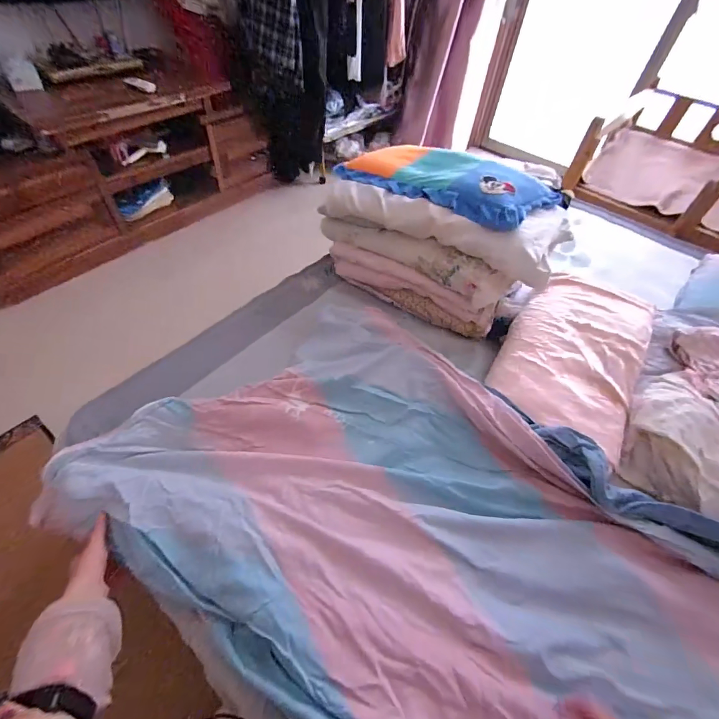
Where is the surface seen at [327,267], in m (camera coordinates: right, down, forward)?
(-0.089, -0.254, 1.055)

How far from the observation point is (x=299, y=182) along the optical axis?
213.8cm

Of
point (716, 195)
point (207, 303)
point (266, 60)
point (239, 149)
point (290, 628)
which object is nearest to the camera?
point (290, 628)

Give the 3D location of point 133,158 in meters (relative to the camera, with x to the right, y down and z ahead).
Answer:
(-0.967, -0.859, 1.639)

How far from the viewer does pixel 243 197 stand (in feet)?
6.841

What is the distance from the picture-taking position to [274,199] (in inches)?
81.29

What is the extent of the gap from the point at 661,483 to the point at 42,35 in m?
2.399

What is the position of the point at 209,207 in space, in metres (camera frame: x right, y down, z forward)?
(-0.782, -0.789, 1.990)

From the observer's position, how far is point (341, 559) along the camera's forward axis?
1.932 ft

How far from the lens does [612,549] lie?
2.104ft

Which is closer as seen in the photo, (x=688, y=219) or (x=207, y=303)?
(x=688, y=219)

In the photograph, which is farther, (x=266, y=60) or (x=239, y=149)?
(x=239, y=149)

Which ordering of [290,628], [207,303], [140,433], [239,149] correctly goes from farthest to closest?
[207,303] > [239,149] > [140,433] > [290,628]

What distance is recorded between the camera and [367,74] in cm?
197.3

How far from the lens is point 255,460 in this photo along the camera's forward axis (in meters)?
0.682

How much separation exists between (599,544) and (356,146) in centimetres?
251.5

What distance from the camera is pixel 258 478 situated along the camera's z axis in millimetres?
655

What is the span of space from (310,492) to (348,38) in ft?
6.735

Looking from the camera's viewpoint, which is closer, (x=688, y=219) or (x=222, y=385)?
(x=222, y=385)

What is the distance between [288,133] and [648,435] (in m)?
1.959

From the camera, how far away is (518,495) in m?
0.690

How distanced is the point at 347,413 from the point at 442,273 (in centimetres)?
40.2

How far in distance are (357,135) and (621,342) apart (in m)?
2.191
